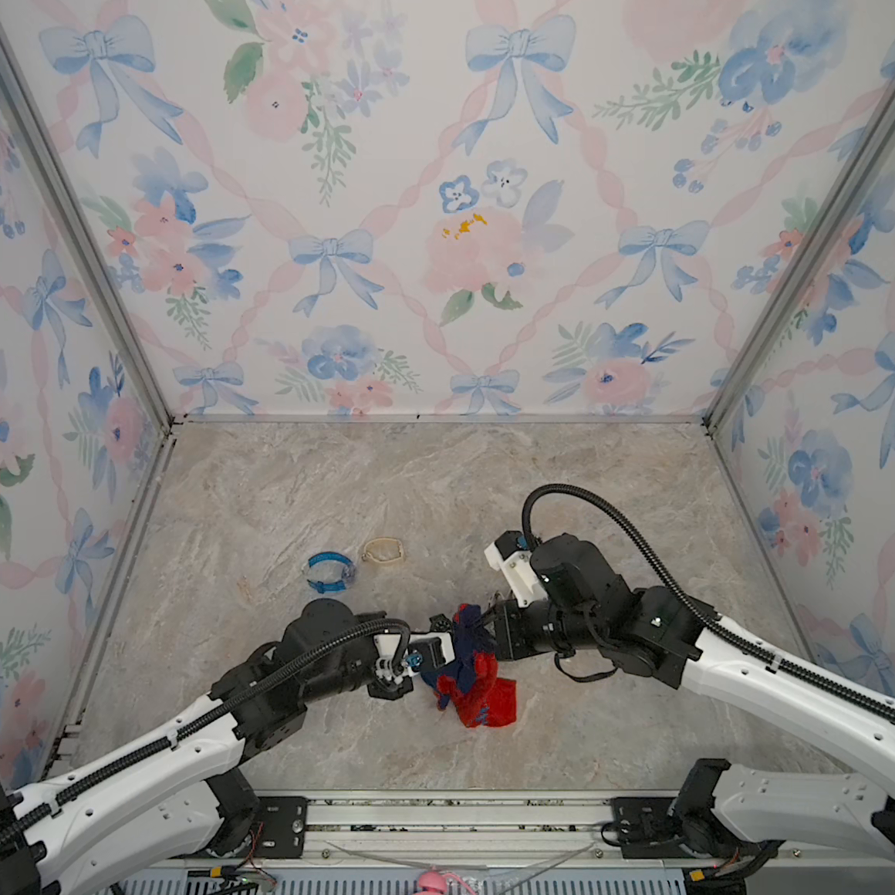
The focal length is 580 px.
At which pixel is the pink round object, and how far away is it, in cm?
(446, 883), 72.2 cm
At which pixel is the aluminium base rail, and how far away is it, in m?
(356, 832), 0.767 m
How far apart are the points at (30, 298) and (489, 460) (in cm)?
82.5
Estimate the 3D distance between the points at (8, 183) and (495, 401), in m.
0.90
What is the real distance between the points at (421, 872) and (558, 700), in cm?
30.0
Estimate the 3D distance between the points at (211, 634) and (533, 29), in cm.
98.7
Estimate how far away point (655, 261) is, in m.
1.00
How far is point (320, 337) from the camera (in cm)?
112.3
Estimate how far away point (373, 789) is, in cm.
79.6
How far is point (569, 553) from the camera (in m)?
0.58
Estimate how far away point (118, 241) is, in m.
0.96
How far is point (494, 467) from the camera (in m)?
1.16
